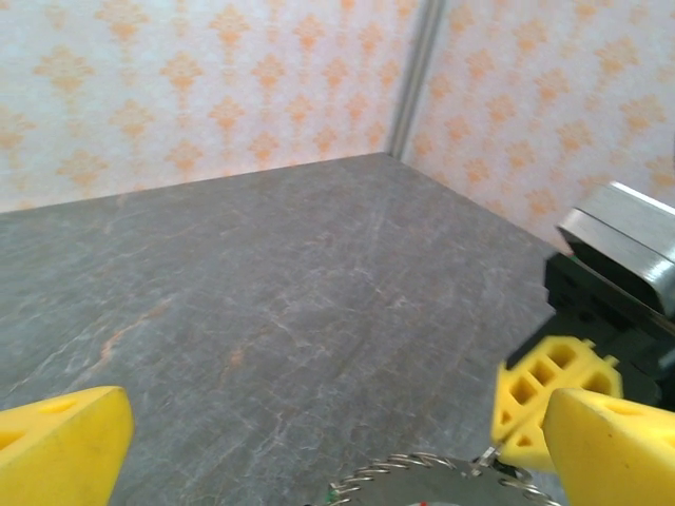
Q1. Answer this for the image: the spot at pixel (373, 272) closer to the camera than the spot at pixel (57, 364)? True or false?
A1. false

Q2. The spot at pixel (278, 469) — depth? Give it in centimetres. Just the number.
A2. 30.8

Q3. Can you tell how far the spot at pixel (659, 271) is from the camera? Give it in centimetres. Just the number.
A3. 13.5

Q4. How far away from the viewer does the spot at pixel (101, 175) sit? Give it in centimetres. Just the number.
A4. 57.0

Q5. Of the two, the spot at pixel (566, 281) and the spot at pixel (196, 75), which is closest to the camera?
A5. spot at pixel (566, 281)

